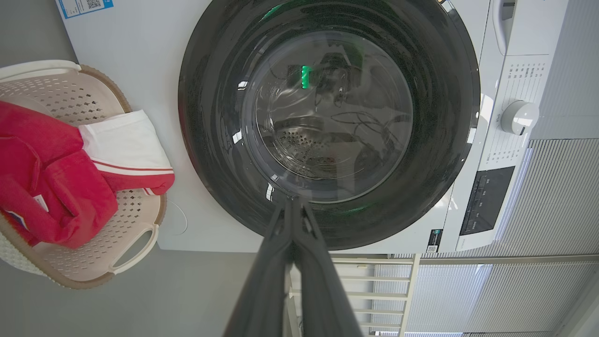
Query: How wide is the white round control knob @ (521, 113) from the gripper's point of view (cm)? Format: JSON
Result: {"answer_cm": 5.0}
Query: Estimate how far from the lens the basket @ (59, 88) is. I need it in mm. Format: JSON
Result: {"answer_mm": 308}
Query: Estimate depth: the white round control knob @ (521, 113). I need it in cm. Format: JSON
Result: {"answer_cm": 31.7}
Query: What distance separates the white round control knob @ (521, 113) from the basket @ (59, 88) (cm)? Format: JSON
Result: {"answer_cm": 66.2}
